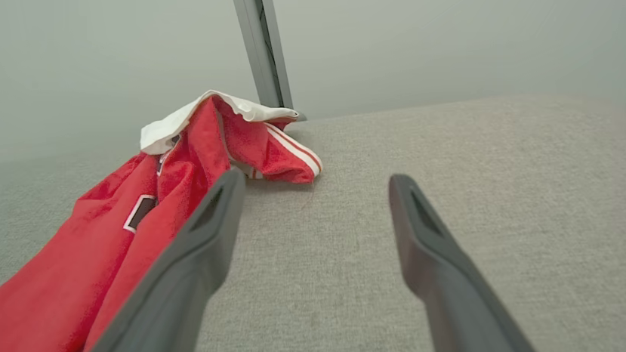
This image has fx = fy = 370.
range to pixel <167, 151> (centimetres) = 29.9
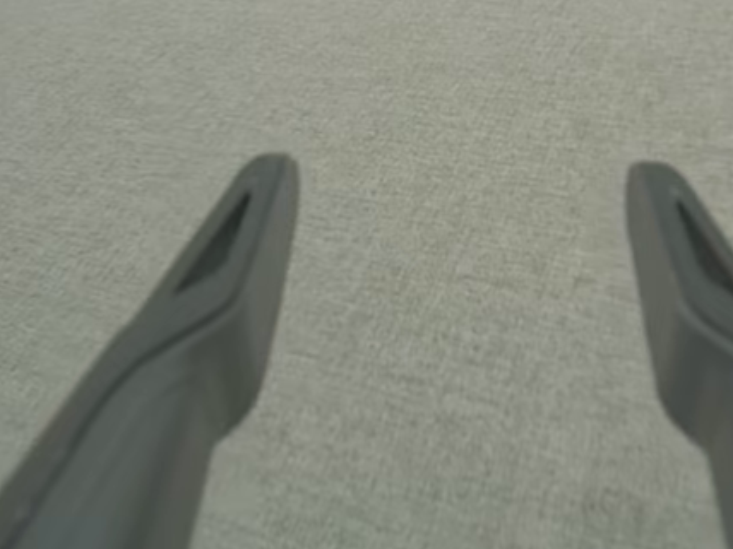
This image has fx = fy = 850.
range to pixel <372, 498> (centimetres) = 17.9
